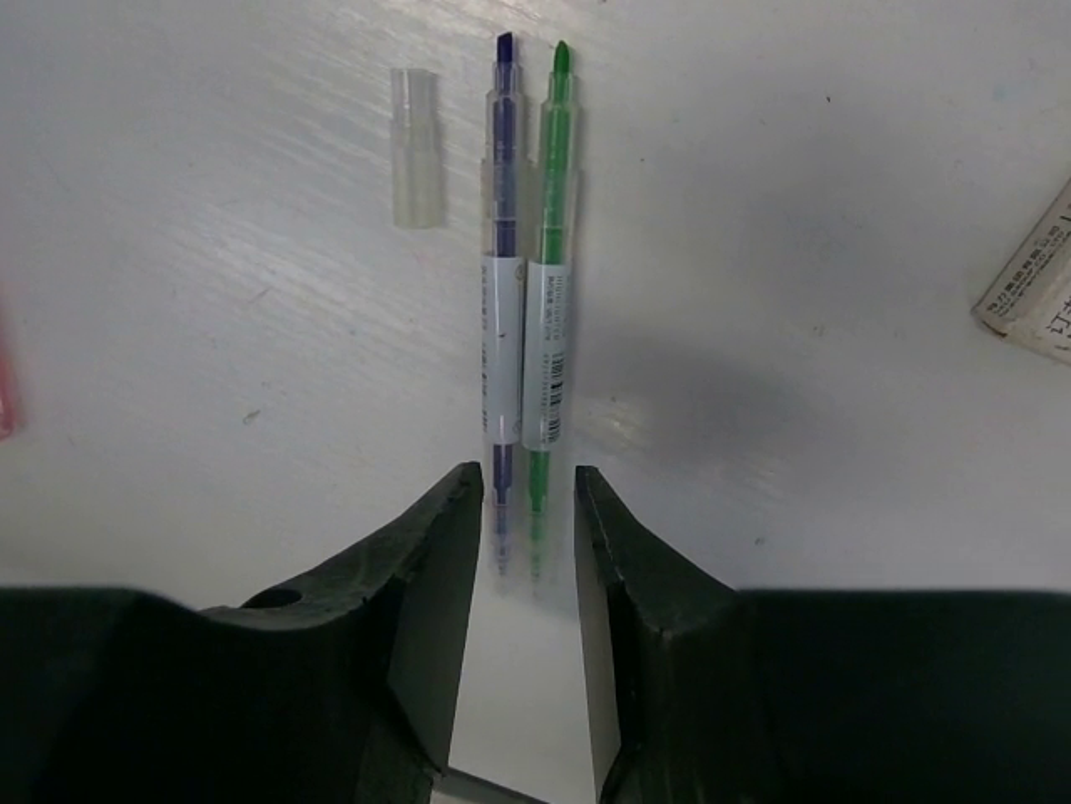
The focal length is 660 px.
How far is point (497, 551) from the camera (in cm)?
19.3
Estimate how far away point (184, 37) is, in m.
0.142
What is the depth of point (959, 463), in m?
0.169
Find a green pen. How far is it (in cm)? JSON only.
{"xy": [553, 272], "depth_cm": 15.4}
